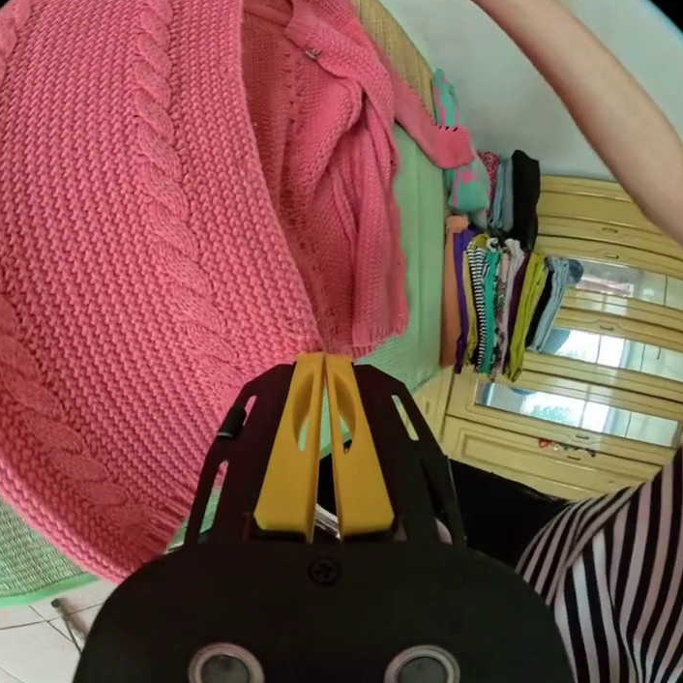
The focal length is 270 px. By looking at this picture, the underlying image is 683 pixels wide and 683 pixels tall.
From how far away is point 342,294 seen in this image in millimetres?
321

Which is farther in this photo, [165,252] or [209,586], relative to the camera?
[165,252]

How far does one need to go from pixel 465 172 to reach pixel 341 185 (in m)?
0.602

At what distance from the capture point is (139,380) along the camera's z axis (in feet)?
0.469

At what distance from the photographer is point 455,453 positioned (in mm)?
1769

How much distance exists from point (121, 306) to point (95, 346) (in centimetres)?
2.9

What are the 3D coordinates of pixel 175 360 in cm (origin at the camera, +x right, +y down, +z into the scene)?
(-11.1, 1.1, 16.1)

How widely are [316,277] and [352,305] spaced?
7.4 cm

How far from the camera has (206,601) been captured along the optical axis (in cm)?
3.4

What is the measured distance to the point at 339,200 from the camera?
0.288 m

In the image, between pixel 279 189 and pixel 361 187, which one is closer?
pixel 279 189

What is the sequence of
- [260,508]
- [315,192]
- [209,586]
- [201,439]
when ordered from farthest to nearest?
[315,192], [201,439], [260,508], [209,586]

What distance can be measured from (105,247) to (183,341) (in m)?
0.080

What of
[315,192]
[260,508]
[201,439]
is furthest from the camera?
[315,192]

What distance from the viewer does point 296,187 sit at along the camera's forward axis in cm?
23.6

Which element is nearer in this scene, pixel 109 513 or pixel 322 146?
pixel 109 513

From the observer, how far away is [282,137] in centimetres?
20.9

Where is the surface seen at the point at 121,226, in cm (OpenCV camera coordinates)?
(-13.0, -7.3, 12.3)

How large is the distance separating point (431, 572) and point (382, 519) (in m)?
0.019

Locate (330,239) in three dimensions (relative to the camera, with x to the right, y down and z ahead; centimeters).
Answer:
(-1.1, -11.2, 29.0)

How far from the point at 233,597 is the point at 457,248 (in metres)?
0.795

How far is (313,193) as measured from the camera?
0.833 feet

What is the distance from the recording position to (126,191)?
0.119 metres
